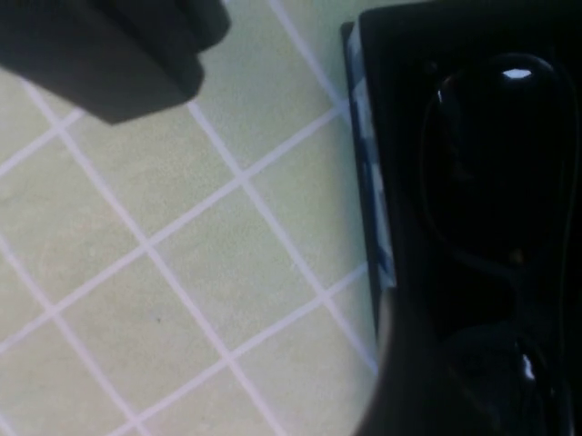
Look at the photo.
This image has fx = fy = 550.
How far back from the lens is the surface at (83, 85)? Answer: 7.0 centimetres.
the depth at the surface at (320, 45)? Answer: 17.0 centimetres from the camera.
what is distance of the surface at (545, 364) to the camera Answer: It's about 14.2 centimetres away.
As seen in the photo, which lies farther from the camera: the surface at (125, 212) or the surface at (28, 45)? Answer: Farther: the surface at (125, 212)
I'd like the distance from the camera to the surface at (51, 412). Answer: Estimated at 19.0 centimetres.
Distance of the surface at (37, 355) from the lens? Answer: It's roughly 18.7 centimetres from the lens.
